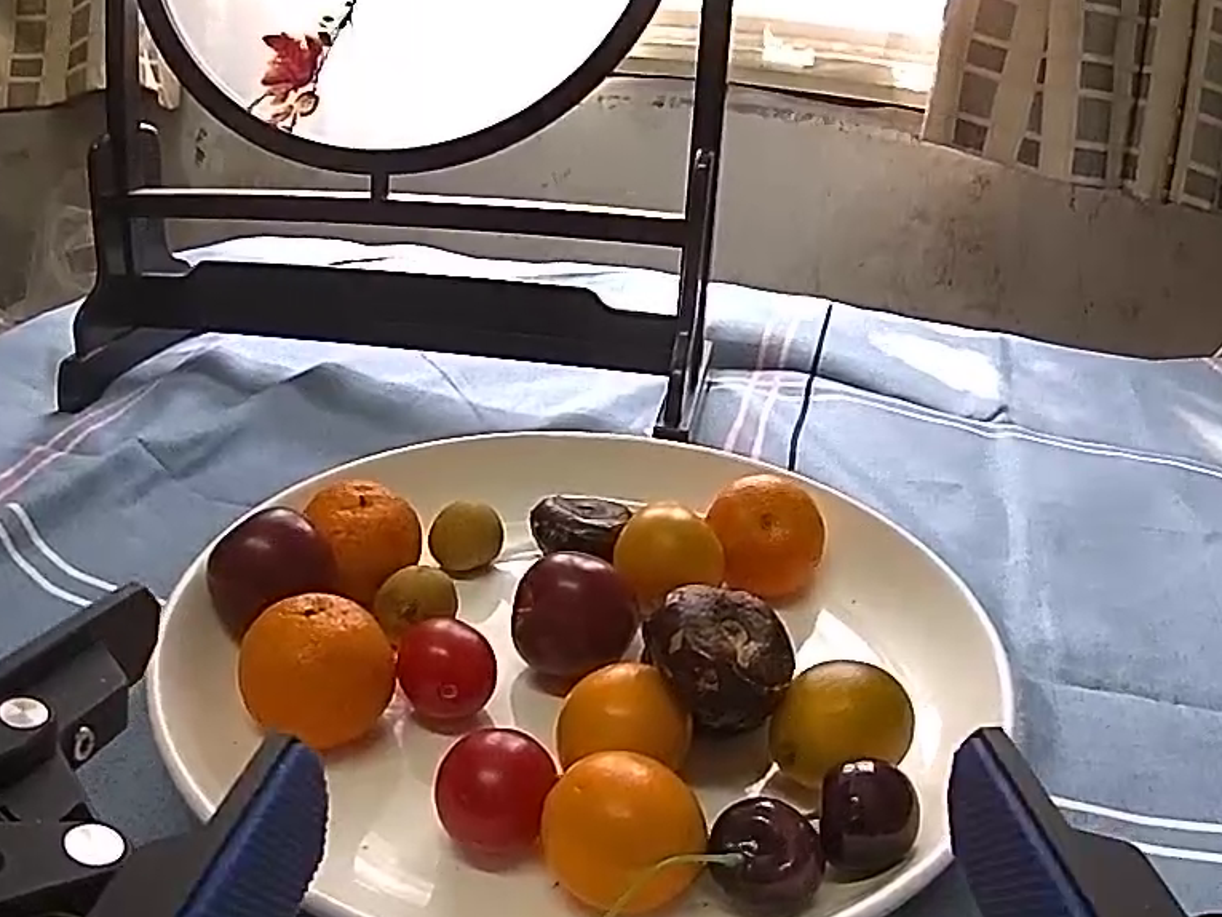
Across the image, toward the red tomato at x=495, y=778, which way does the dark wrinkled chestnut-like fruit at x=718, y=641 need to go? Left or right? Left
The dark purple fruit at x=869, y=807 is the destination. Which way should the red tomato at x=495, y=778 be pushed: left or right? Right
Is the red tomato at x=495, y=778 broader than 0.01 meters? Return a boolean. True
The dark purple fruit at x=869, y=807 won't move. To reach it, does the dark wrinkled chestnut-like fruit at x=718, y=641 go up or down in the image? Down
